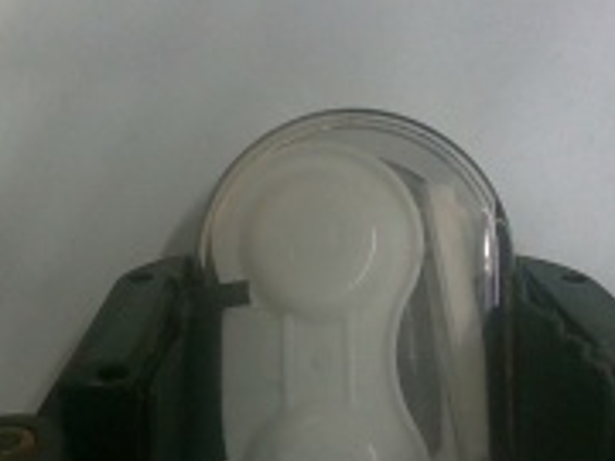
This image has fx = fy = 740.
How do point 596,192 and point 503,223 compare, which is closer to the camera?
point 503,223
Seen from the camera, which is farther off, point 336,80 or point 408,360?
point 336,80
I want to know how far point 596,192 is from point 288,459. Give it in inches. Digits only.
2.6
